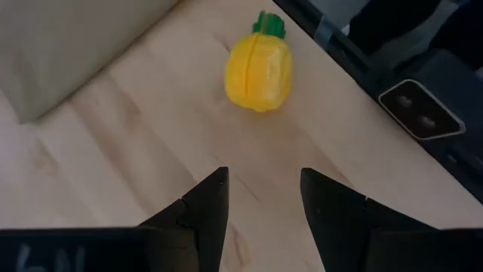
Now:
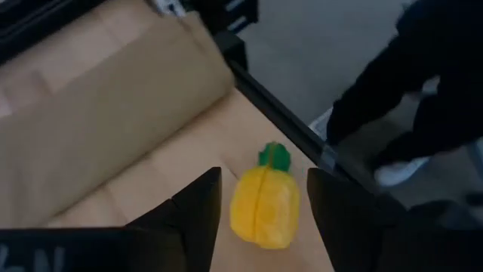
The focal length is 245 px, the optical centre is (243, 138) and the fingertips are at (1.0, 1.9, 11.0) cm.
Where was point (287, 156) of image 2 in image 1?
[281, 23]
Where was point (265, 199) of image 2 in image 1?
[256, 60]
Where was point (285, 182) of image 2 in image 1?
[277, 45]
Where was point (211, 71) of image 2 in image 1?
out of view
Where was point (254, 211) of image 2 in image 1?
[246, 72]
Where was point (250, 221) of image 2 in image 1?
[243, 81]
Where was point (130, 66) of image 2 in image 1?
out of view
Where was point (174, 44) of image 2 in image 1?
out of view
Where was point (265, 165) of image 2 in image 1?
[258, 32]
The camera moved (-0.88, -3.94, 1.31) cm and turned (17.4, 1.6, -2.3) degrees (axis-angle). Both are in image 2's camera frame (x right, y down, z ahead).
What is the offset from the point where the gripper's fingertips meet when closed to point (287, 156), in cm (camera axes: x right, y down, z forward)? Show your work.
In image 1: (281, 23)
Lens distortion: small
Corrected for the turn = (281, 23) rotated by (-17.4, -1.6, 2.3) degrees = (274, 106)
Shift in y = 106 - 156 = -50 px
Pixels from centre = 106 - 138 = -32 px
Depth = (focal length × move down - pixels from centre × move ahead) / shift = (245 × (-3.94) - (-32) × 1.31) / (-50) = (-965.3 - (-41.92)) / (-50) = -923.38 / (-50) = 18.5 cm
Right of the camera = (x - centre x) × depth / focal length = (287 - 243) × 18.5 / 245 = 3.3 cm
Down from the camera = (y - centre y) × depth / focal length = (156 - 138) × 18.5 / 245 = 1.4 cm
From the fingertips = (right, down, depth) - fingertips = (3.3, 1.4, 18.5) - (1.0, 1.9, 11.0) = (2.3, -0.5, 7.5) cm
Is that point where the fingertips would close? no
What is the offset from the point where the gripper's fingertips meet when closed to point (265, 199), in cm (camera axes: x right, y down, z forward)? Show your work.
In image 1: (256, 60)
Lens distortion: small
Corrected for the turn = (256, 60) rotated by (-17.4, -1.6, 2.3) degrees = (250, 137)
Shift in y = 137 - 199 = -62 px
Pixels from centre = 137 - 138 = -1 px
Depth = (focal length × move down - pixels from centre × move ahead) / shift = (245 × (-3.94) - (-1) × 1.31) / (-62) = (-965.3 - (-1.31)) / (-62) = -963.99 / (-62) = 15.5 cm
Right of the camera = (x - centre x) × depth / focal length = (265 - 243) × 15.5 / 245 = 1.4 cm
Down from the camera = (y - centre y) × depth / focal length = (199 - 138) × 15.5 / 245 = 3.9 cm
From the fingertips = (right, down, depth) - fingertips = (1.4, 3.9, 15.5) - (1.0, 1.9, 11.0) = (0.4, 2.0, 4.5) cm
Is that point where the fingertips would close? no
